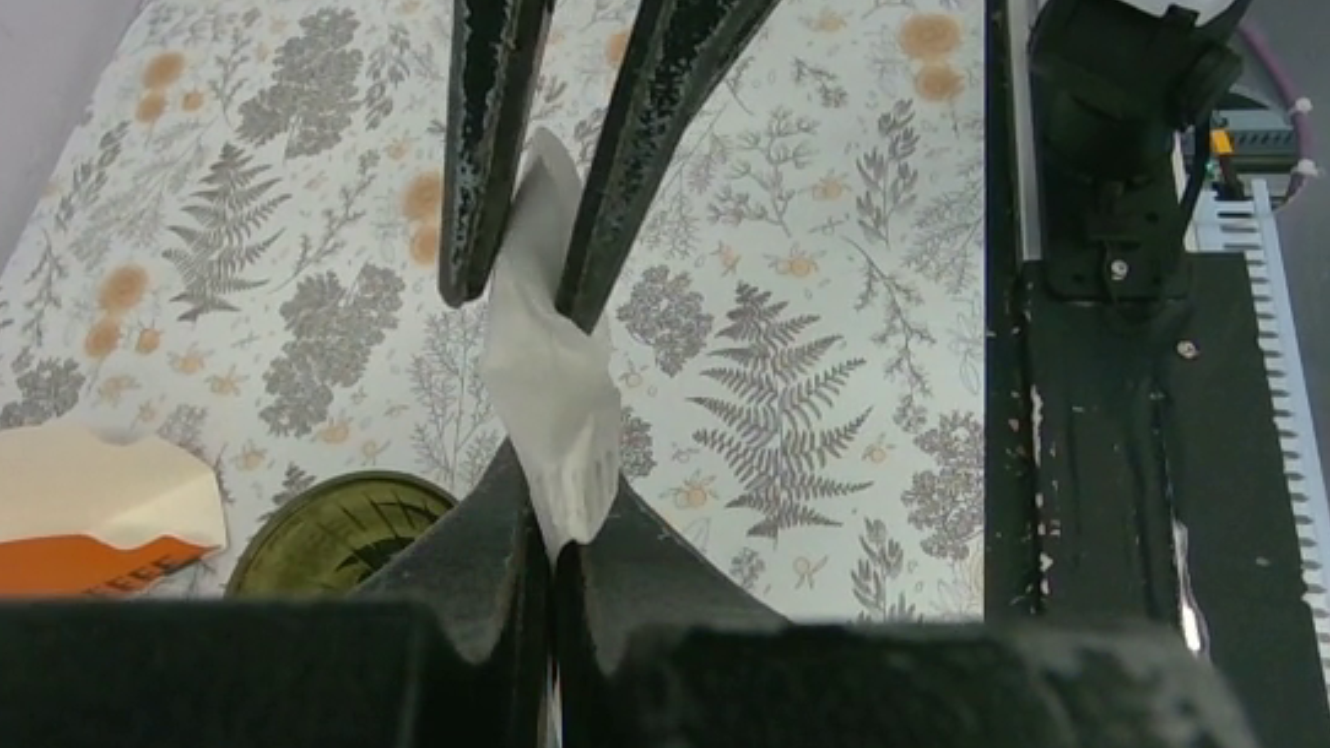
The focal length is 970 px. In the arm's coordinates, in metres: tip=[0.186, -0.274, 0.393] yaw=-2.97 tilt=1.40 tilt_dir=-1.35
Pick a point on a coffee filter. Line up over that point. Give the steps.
Coffee filter: pixel (548, 364)
Where the gripper would land: (553, 438)
Error right in the image: about 0.012 m
Error up in the image: about -0.008 m, after correcting for the viewing angle (in raw pixels, the point is above the landing spot)
Image right, in the arm's axes = (cos(yaw), sin(yaw)) = (cos(-2.97), sin(-2.97)) = (-0.985, -0.171)
Image up, in the arm's axes = (-sin(yaw), cos(yaw)) = (0.171, -0.985)
Move = error right * image right + error up * image up = 0.012 * (-0.985, -0.171) + (-0.008) * (0.171, -0.985) = (-0.013, 0.006) m
Target = tip + move = (0.186, -0.274) + (-0.013, 0.006) = (0.173, -0.268) m
Length of the move = sqrt((-0.013)^2 + 0.006^2) = 0.014 m
Lined up to begin with (within 0.02 m)? 0.014 < 0.02, so yes
